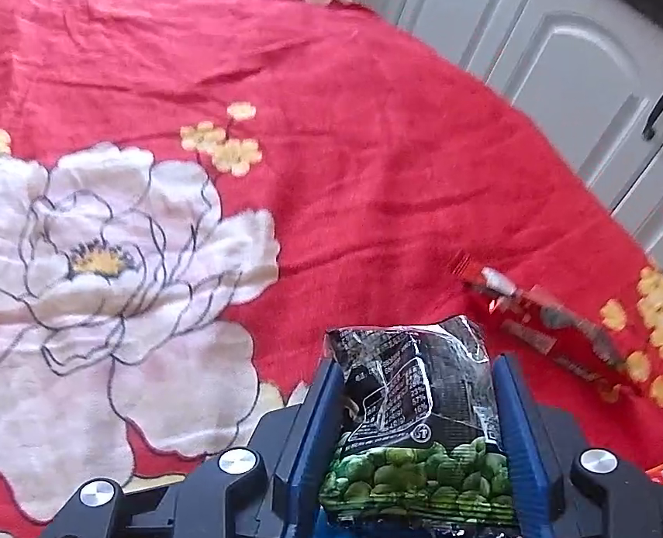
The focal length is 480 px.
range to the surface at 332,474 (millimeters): 96
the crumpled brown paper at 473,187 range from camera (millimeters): No crumpled brown paper visible.
